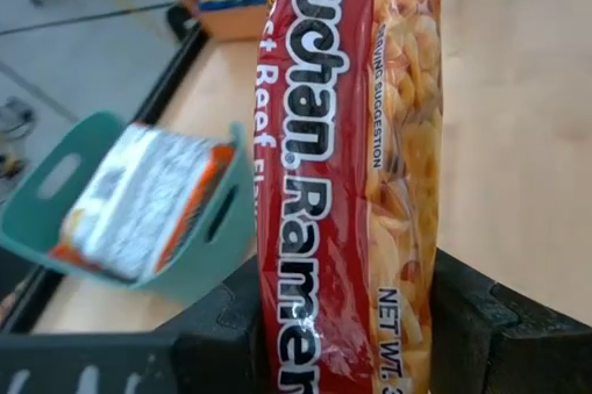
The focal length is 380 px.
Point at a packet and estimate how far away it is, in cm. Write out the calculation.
Position in the image: (348, 173)
Edges: (256, 184), (437, 184)
Span in the image = 437 - 256 = 181 px
True span ≈ 3.4 cm
Depth = focal length × true span / span in the image = 380 × 3.4 / 181 = 7.1 cm
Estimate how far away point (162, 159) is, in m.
0.30
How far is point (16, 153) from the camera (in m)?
2.17
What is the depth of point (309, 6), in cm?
6.9
